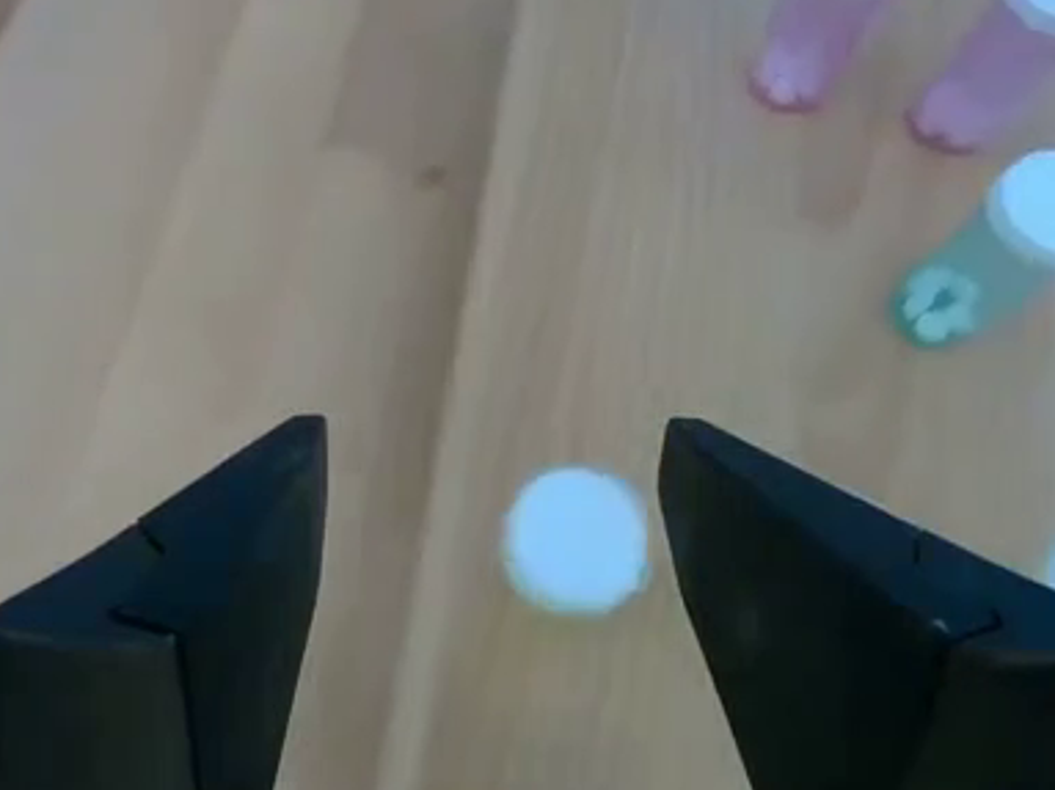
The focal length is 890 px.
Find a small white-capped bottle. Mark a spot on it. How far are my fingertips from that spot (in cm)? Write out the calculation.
Where the fingertips would meet: at (496, 472), depth ≈ 11.0 cm
Small white-capped bottle: at (574, 540), depth ≈ 16.8 cm
Forward = object depth - fingertip depth = 16.8 - 11.0 = 5.8 cm
Right of the fingertips ≈ 2.0 cm
Down from the fingertips ≈ 2.3 cm
Total distance = sqrt(forward^2 + right^2 + down^2) = sqrt(5.8^2 + 2.0^2 + 2.3^2) = 6.6 cm
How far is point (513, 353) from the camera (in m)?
0.251
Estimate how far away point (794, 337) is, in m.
0.249
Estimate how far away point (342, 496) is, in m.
0.280
